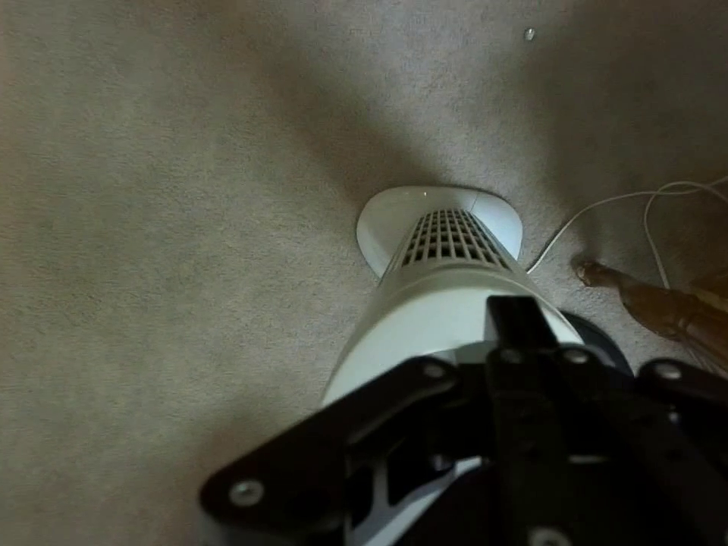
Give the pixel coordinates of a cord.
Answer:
(684,186)

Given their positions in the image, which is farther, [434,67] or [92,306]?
[92,306]

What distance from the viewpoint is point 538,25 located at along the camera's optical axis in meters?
0.865

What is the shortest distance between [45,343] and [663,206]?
1112 millimetres

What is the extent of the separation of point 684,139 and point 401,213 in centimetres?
47.7

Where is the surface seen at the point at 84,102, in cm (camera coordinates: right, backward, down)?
(-46.4, -97.1, -28.5)

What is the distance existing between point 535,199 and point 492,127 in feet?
0.458

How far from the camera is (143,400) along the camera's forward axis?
105.9 centimetres

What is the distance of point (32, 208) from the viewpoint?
1013mm

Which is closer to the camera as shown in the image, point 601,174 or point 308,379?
point 601,174

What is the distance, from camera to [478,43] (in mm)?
881

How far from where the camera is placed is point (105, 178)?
0.991 metres

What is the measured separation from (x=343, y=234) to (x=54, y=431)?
664 millimetres

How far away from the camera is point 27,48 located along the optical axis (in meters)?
0.964

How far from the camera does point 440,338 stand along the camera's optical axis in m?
0.227

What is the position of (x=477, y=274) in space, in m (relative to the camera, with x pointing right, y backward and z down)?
(0.051, -0.247, 0.001)

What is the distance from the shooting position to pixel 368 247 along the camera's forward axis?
95.4 cm

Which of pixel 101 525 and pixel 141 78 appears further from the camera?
pixel 101 525
